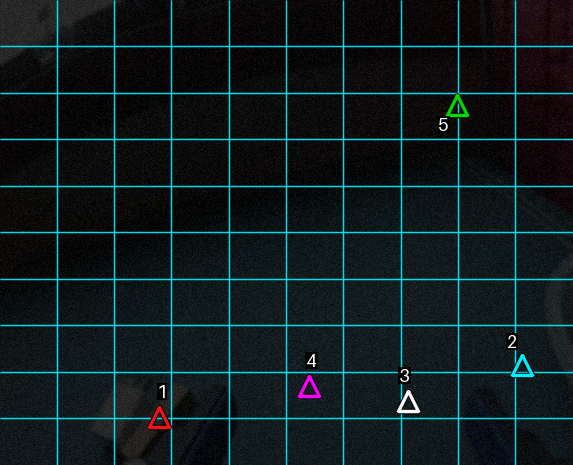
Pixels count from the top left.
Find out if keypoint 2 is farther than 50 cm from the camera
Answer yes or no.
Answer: no
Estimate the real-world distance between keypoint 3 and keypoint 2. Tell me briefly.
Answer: The distance is about 8.1 cm.
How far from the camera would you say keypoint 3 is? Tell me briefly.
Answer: 19.6 cm or so.
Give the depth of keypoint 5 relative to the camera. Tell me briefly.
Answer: Somewhere near 51.7 cm.
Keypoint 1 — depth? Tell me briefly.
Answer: I'd estimate 19.5 cm.
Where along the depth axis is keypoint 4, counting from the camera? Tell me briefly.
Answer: Maybe 22.4 cm.
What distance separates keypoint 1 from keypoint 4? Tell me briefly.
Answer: I'd say 9.8 cm.
